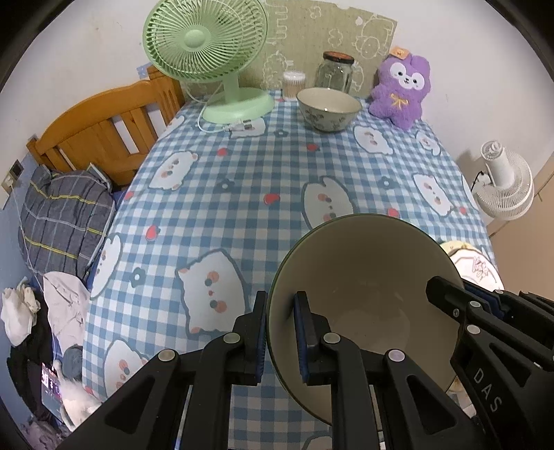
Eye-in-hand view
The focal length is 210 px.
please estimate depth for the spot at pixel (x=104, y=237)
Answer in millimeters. 599
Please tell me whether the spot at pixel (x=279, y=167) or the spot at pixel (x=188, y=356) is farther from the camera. spot at pixel (x=279, y=167)
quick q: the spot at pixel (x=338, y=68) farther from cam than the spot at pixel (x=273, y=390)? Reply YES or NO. YES
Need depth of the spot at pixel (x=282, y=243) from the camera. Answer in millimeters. 268
